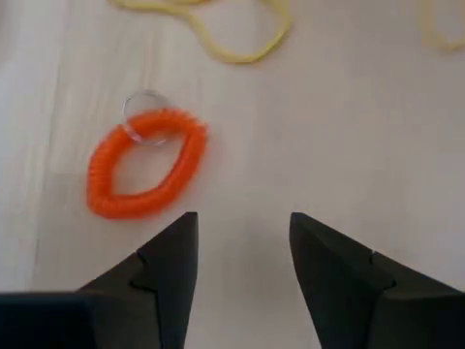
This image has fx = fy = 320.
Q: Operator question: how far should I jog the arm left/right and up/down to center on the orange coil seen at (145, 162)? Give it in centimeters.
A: 4.4 to the left; 1.0 up
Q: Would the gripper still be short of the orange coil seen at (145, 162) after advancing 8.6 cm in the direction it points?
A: No
